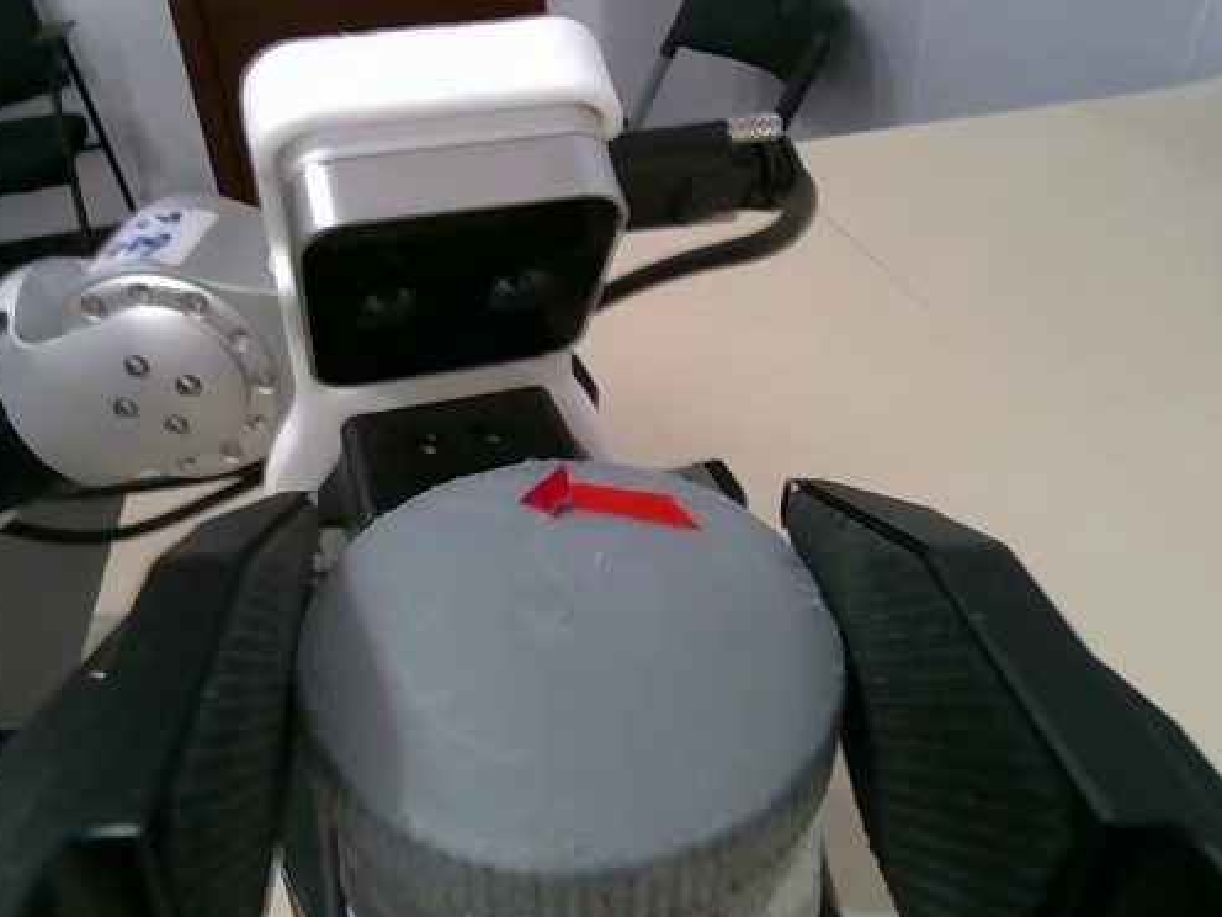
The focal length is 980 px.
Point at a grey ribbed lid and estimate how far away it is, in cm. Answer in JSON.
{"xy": [570, 716], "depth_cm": 7.6}
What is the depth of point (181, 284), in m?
0.215
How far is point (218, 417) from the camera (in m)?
0.229
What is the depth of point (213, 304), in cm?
21.7
